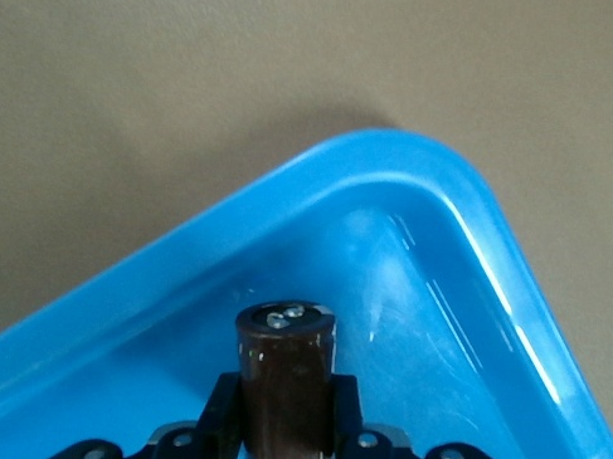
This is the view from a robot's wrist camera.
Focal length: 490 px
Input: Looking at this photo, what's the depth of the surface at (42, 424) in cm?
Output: Approximately 16 centimetres.
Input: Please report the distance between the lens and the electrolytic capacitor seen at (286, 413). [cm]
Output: 14 centimetres, roughly.
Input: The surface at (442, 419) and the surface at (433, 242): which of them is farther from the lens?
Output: The surface at (442, 419).
